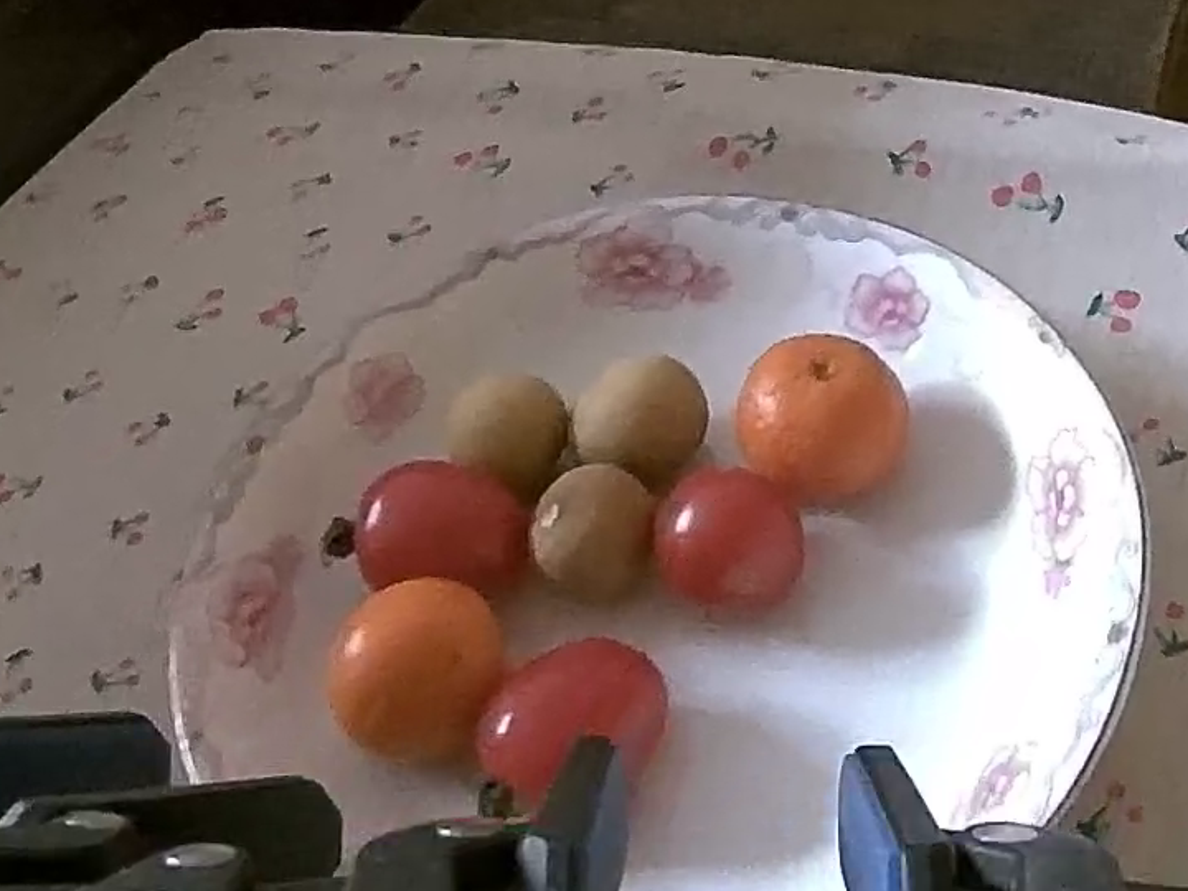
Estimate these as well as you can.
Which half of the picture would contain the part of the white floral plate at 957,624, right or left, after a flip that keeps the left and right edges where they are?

right

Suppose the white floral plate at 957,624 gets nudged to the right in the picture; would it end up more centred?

no

